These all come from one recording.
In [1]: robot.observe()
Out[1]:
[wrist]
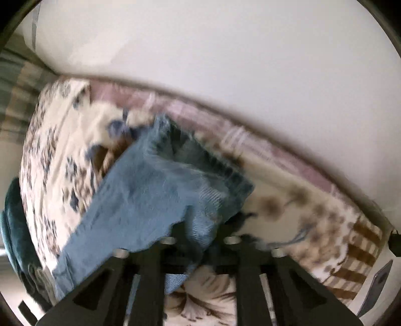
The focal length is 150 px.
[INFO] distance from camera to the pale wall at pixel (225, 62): 20.4cm
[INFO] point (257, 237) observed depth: 16.4cm
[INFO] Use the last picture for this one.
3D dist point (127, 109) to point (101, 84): 18.4cm
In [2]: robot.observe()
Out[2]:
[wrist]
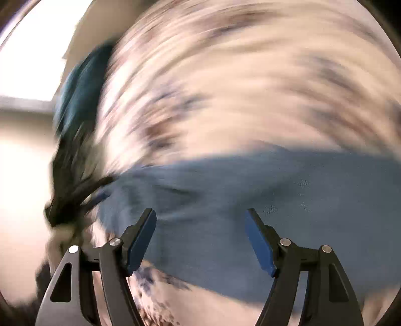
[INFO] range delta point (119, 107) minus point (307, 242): 38.9cm
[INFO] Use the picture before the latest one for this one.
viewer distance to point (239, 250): 7.0cm
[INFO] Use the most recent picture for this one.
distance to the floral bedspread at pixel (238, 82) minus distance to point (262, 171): 3.3cm
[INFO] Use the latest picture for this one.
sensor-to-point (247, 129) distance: 23.4cm
